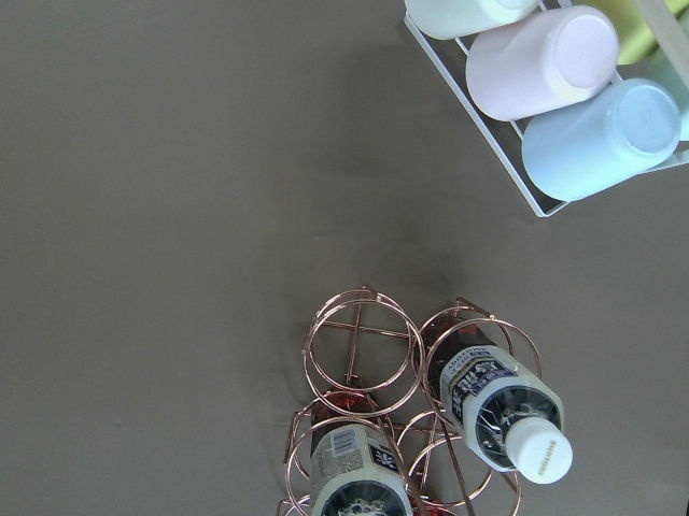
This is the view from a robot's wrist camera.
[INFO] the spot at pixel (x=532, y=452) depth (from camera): 28.2cm.
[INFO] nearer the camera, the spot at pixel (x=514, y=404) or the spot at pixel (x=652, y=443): The spot at pixel (x=514, y=404).
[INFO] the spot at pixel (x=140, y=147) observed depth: 45.8cm.
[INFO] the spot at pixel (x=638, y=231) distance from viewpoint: 47.6cm.
